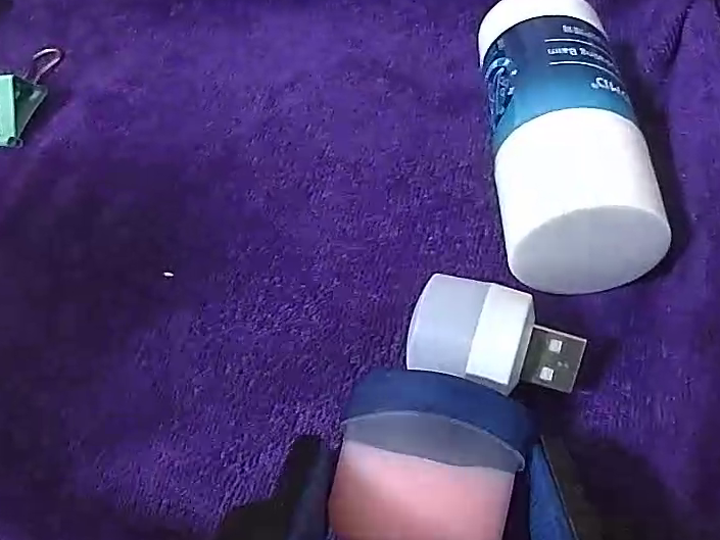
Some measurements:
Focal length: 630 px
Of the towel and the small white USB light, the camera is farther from the towel.
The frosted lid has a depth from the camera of 4in.
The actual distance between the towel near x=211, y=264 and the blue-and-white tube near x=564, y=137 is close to 4in.
